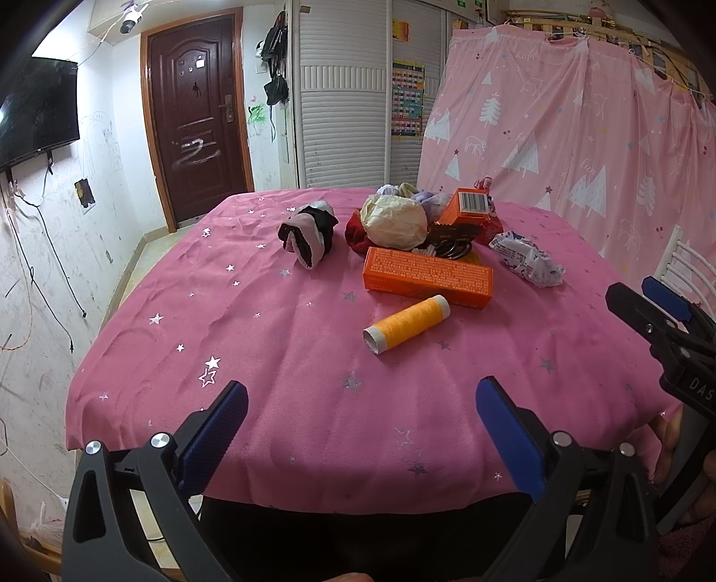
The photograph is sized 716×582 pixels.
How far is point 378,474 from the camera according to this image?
0.11 m

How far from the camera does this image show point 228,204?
14.64 inches

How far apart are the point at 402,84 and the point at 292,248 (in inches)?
89.59

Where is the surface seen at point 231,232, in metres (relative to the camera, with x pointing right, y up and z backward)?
(-0.153, 0.087, -0.294)

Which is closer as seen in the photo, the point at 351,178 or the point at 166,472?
the point at 166,472

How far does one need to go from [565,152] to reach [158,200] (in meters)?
2.98

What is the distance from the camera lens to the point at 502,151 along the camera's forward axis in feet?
3.57

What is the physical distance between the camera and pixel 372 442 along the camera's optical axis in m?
0.12

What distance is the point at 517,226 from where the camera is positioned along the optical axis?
32.4 centimetres

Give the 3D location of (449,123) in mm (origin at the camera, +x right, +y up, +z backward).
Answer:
(528, 1069, -1298)

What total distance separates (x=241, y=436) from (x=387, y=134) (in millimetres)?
2270

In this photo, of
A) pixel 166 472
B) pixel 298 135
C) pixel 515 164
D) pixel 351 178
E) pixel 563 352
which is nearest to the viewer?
pixel 166 472

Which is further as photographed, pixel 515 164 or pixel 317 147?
pixel 317 147

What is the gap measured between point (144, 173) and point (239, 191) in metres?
0.98

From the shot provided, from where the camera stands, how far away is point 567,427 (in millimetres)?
112

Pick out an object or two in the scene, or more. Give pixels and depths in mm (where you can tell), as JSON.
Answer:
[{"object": "orange thread spool", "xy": [405, 325]}, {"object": "long orange carton", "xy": [428, 278], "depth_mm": 181}, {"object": "pale cream wad", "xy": [394, 222], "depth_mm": 208}]

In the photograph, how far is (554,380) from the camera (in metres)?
0.14

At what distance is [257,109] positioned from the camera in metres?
1.80
